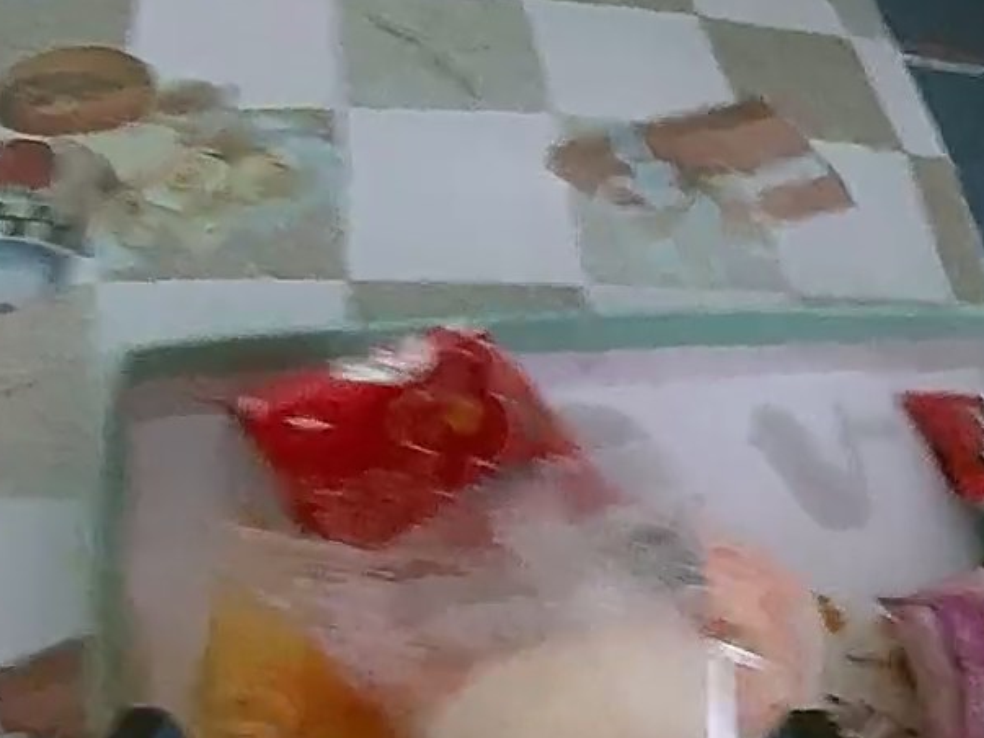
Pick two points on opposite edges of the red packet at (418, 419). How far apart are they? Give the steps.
Real size ≈ 5.2 cm
Edges: (275, 488), (522, 371)
Size in the image = sqrt((522 - 275)^2 + (488 - 371)^2) = 273 px
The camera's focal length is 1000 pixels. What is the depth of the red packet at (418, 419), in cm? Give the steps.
Depth = focal length * real size / size in the image = 1000 * 5.2 / 273 = 19.0 cm
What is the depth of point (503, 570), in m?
0.153
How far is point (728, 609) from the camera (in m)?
0.202
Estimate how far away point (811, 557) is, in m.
0.255
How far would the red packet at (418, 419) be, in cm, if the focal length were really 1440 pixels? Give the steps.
Depth = focal length * real size / size in the image = 1440 * 5.2 / 273 = 27.4 cm
